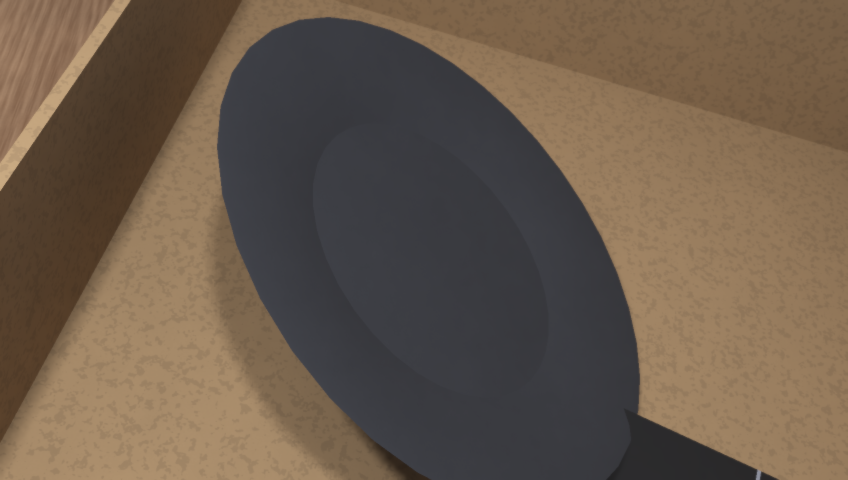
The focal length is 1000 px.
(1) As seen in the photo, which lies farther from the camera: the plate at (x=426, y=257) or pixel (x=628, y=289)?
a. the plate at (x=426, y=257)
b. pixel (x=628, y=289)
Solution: b.
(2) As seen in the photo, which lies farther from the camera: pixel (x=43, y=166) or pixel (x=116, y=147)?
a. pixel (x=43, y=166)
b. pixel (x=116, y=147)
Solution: b.
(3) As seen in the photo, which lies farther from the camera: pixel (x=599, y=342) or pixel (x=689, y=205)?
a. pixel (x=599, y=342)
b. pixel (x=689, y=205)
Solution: b.
